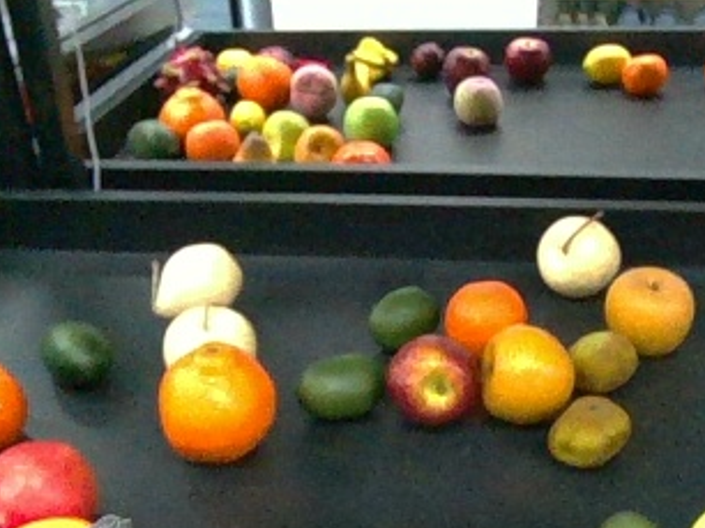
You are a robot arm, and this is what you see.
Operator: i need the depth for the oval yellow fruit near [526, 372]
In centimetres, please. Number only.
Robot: 77.4
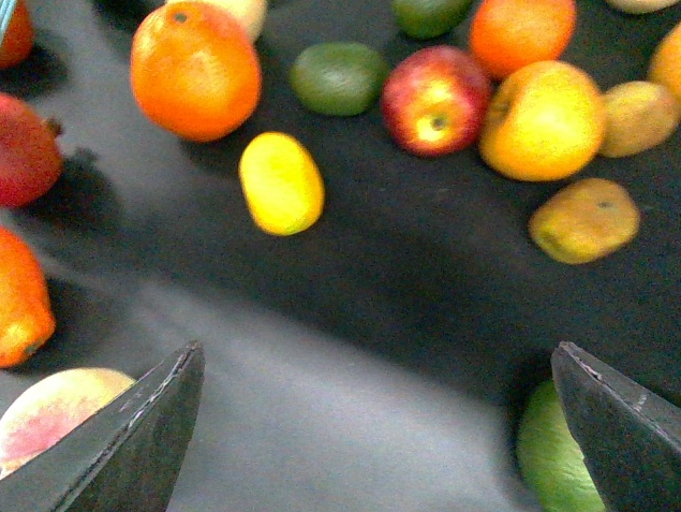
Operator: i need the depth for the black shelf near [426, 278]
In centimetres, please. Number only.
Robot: 32.5
